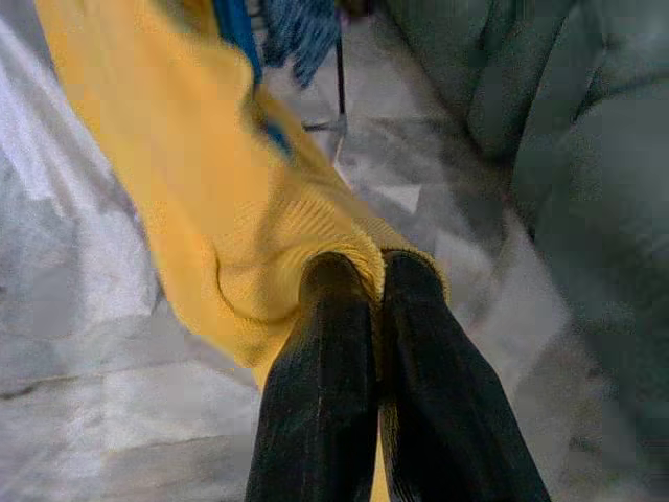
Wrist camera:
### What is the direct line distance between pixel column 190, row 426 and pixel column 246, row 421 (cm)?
10.2

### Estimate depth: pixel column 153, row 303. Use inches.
36.0

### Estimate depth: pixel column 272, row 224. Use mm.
104

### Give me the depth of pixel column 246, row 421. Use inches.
30.8

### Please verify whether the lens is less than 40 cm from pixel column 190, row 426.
no

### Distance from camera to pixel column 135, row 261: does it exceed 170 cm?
no

